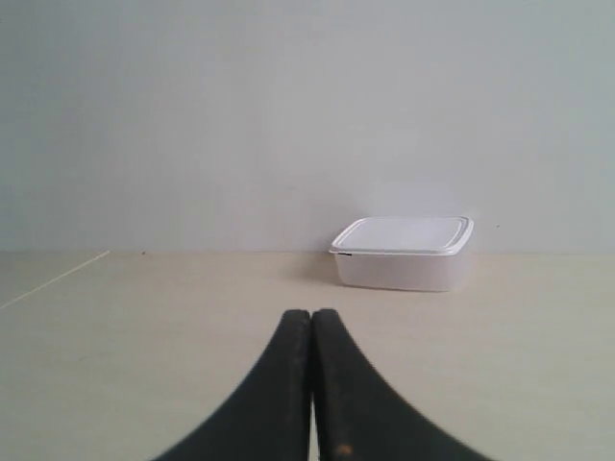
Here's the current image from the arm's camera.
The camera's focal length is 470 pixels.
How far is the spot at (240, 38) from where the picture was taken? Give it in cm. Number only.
75.5
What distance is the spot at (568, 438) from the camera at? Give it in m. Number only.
0.371
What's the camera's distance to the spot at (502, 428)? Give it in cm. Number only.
39.3
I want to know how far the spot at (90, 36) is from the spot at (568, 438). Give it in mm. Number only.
929
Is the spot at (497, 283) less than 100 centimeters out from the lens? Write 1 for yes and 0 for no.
1
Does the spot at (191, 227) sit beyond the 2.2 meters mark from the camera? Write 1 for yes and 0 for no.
0
